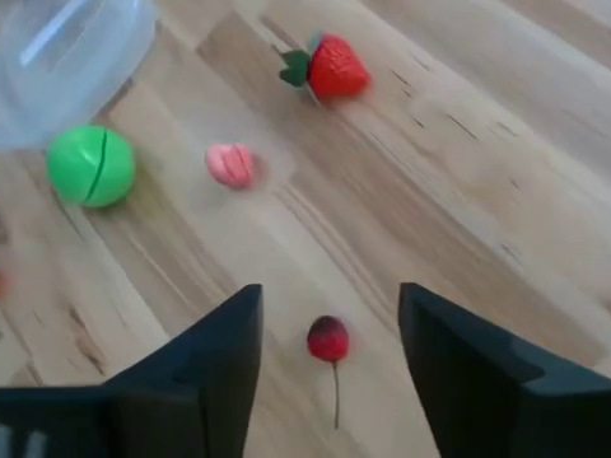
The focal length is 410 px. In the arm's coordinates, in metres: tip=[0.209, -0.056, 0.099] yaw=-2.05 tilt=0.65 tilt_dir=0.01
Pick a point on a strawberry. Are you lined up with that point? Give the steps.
Strawberry: at (330, 71)
Spot straight below the gripper: (391, 310)
Error right in the image ~ -0.023 m
Error up in the image ~ 0.125 m
Image right, in the arm's axes = (cos(yaw), sin(yaw)) = (cos(-2.05), sin(-2.05)) = (-0.461, -0.887)
Image up, in the arm's axes = (-sin(yaw), cos(yaw)) = (0.887, -0.461)
Move = error right * image right + error up * image up = -0.023 * (-0.461, -0.887) + 0.125 * (0.887, -0.461) = (0.121, -0.037) m
Target = tip + move = (0.209, -0.056) + (0.121, -0.037) = (0.330, -0.093) m
Length of the move = sqrt(0.121**2 + (-0.037)**2) = 0.127 m
Lined up (within 0.02 m)? 0.127 >= 0.02, so no
